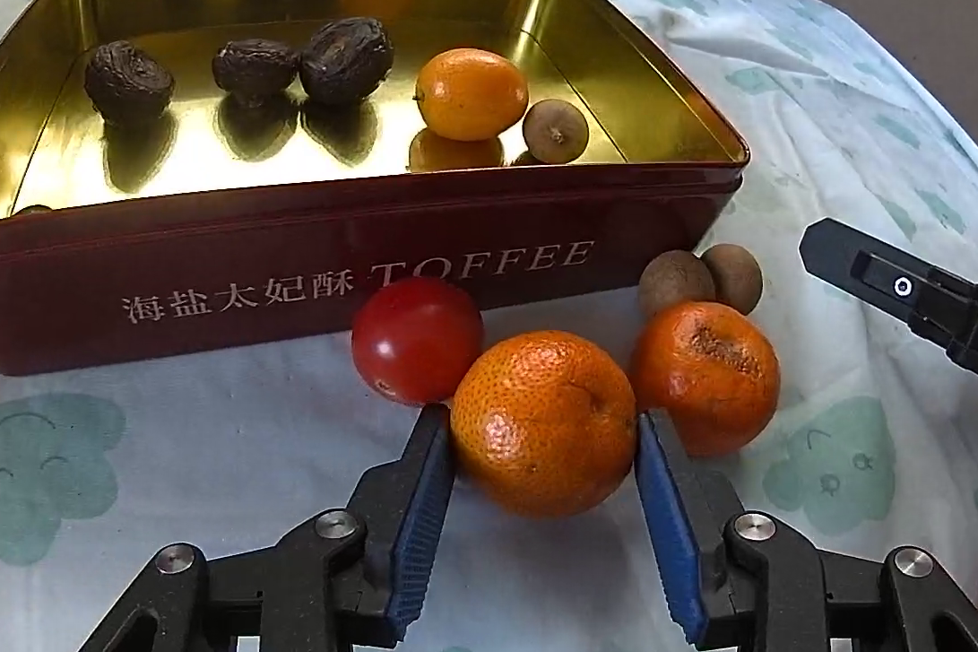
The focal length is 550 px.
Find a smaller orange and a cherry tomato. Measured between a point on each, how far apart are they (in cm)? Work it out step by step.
Smaller orange: at (473, 92), depth: about 18.5 cm
Cherry tomato: at (418, 335), depth: about 11.7 cm
Difference across the image: about 7.7 cm
Depth difference = 18.5 - 11.7 = 6.8 cm
Straight-line distance = sqrt(difference across the image^2 + depth difference^2) = sqrt(7.7^2 + 6.8^2) = 10.3 cm
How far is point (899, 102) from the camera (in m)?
0.48
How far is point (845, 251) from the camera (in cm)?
15.1
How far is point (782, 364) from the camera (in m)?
0.17
